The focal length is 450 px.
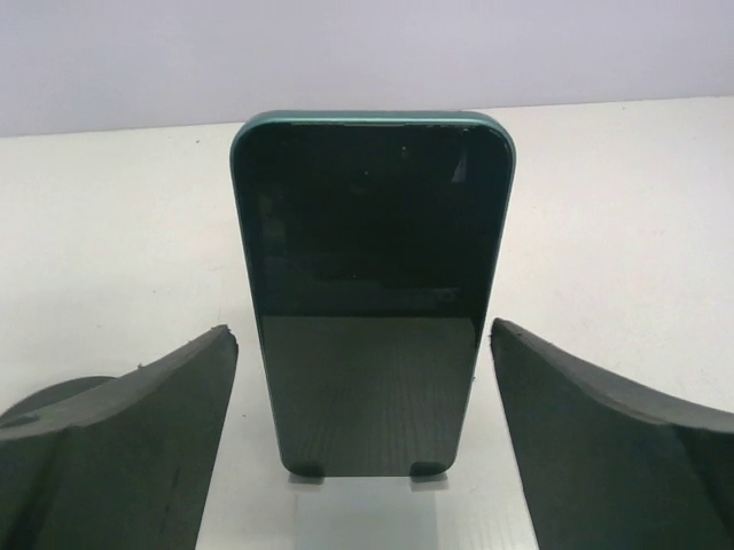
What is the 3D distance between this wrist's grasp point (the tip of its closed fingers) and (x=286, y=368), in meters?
0.031

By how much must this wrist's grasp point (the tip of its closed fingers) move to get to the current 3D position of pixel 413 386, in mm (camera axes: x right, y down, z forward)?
(18, 21, 14)

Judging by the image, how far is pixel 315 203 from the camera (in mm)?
119

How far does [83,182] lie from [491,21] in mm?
320

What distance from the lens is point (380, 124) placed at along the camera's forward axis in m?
0.106

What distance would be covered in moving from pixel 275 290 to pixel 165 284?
17.9 centimetres

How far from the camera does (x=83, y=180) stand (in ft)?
1.082

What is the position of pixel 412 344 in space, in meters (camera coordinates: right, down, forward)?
(0.015, 0.021, 0.150)

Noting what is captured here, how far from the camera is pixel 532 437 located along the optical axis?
0.114 meters

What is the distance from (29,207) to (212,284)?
0.157 metres

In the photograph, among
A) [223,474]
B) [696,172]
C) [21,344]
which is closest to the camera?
[223,474]

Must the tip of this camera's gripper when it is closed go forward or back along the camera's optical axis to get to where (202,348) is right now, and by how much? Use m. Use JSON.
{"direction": "back", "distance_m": 0.030}

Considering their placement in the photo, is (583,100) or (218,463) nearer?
(218,463)

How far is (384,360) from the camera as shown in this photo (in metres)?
0.155

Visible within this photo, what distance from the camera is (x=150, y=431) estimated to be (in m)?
0.091

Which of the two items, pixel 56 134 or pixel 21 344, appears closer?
pixel 21 344

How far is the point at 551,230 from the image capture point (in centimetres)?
30.6

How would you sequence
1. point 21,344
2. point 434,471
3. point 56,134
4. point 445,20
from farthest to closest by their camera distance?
point 56,134
point 445,20
point 21,344
point 434,471

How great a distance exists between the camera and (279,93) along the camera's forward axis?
35.2 cm

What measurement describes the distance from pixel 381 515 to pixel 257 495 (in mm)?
62

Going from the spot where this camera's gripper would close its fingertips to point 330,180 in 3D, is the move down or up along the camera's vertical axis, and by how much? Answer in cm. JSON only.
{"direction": "up", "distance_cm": 4.4}

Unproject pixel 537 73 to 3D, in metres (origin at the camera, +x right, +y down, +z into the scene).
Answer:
(0.136, -0.167, 0.357)

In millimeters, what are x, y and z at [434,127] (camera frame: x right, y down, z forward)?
(16, -37, 107)

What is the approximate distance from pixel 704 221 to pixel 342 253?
0.305 metres

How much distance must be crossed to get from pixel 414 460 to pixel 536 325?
0.122 meters

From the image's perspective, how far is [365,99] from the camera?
0.364 metres

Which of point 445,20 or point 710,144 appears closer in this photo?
point 445,20
